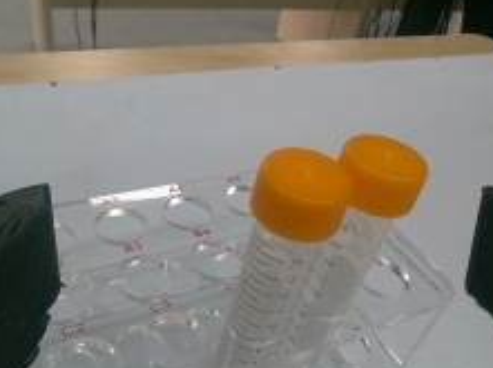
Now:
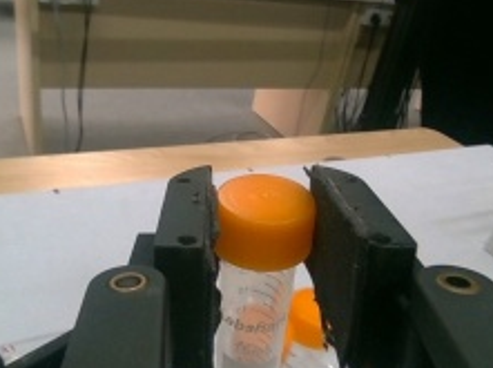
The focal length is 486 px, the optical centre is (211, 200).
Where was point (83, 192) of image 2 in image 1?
[84, 86]
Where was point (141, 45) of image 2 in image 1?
out of view
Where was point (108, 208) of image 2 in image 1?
[111, 102]
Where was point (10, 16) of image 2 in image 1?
out of view
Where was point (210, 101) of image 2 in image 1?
[232, 27]
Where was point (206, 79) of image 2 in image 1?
out of view
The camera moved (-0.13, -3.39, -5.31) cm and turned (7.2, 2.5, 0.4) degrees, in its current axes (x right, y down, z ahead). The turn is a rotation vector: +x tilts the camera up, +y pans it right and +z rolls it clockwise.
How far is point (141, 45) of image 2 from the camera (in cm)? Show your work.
Same point in image 1: out of view, so can't triangulate
Depth: about 156.4 cm
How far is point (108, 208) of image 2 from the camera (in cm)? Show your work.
Same point in image 1: (111, 102)
Lens distortion: small
Without the rotation = (111, 102) rotated by (-7.2, -2.5, -0.4) degrees = (90, 164)
Shift in y = 164 - 208 = -44 px
Pixels from centre = 164 - 200 = -36 px
Depth = (focal length * move down - pixels from centre * move ahead) / shift = (486 * (-3.39) - (-36) * (-5.31)) / (-44) = (-1647.54 - 191.16) / (-44) = -1838.7 / (-44) = 41.8 cm
